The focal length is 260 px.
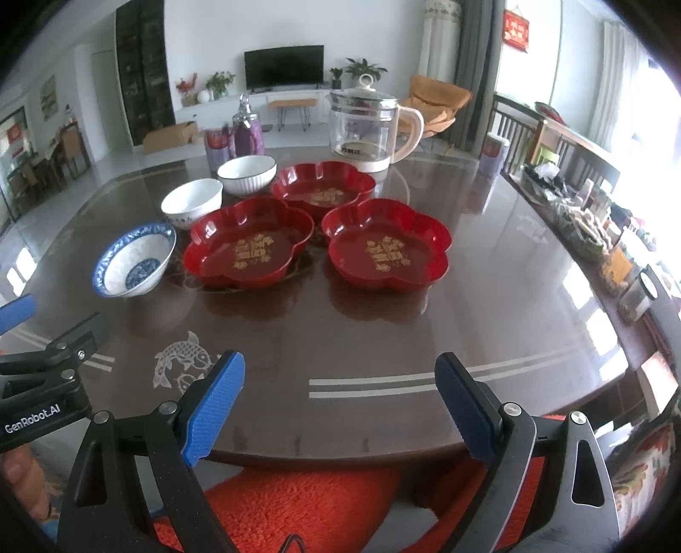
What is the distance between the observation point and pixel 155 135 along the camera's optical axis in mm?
2103

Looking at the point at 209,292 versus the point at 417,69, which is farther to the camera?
the point at 417,69

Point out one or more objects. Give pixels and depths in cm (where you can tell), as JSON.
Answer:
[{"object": "cluttered sideboard", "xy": [596, 221]}, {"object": "red cushion", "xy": [298, 506]}, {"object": "blue-patterned bowl", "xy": [134, 260], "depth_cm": 33.7}]

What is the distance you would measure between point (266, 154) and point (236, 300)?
19.55 inches

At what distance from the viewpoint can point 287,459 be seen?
194 millimetres

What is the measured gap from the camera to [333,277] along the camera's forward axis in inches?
13.44

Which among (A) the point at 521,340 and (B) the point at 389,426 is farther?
(A) the point at 521,340

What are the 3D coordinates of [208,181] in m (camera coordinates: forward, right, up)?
(0.414, -0.234, 0.184)

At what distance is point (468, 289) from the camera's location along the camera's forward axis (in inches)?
13.17

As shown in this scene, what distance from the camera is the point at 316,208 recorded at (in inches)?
15.28

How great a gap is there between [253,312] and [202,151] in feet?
8.455

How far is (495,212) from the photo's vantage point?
479 millimetres

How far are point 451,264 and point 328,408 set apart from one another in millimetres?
268

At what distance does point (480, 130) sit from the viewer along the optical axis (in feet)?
6.443

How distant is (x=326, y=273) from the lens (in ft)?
1.136

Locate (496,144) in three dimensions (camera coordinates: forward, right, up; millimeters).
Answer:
(527, 420, 360)

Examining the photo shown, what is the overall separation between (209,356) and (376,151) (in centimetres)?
51.3

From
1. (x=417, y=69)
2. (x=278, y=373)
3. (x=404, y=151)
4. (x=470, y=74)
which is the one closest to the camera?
(x=278, y=373)
